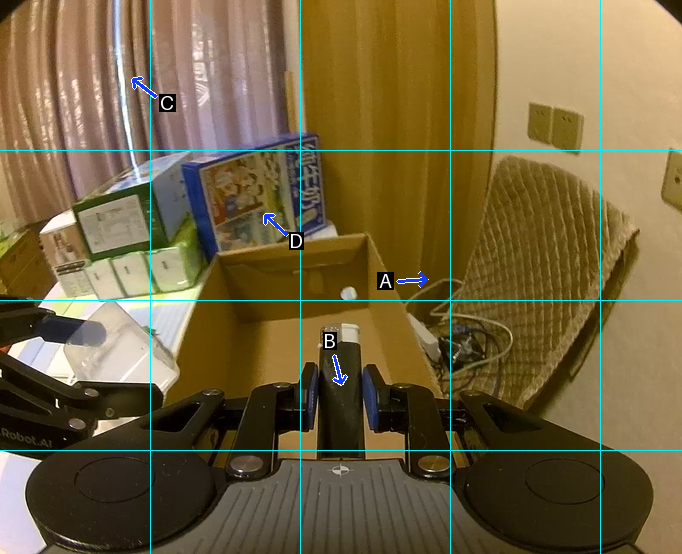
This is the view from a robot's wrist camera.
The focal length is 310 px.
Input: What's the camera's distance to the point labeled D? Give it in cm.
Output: 62.6
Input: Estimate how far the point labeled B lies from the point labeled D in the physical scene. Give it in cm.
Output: 55.0
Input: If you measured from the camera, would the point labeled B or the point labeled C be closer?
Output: point labeled B
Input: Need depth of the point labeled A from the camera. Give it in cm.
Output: 97.9
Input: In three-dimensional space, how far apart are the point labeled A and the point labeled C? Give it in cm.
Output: 157.5
